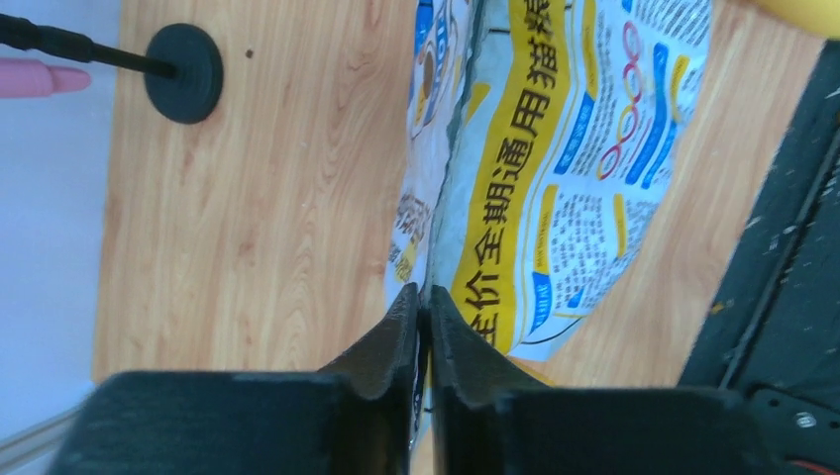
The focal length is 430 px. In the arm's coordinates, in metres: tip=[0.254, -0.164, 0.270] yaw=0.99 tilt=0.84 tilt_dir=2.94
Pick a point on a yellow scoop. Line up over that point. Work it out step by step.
Yellow scoop: pixel (814, 24)
Where the gripper would land: (423, 291)
Offset right in the image: about 0.186 m
Offset up in the image: about 0.153 m
Image right, in the arm's axes = (cos(yaw), sin(yaw)) = (cos(0.99), sin(0.99)) = (0.549, 0.836)
Image up, in the arm's axes = (-sin(yaw), cos(yaw)) = (-0.836, 0.549)
Move = offset right * image right + offset up * image up = 0.186 * (0.549, 0.836) + 0.153 * (-0.836, 0.549) = (-0.026, 0.239) m
Target = tip + move = (0.254, -0.164) + (-0.026, 0.239) = (0.228, 0.075) m
Distance to move = sqrt((-0.026)^2 + 0.239^2) = 0.240 m
Already lined up (within 0.02 m)? 0.240 >= 0.02, so no
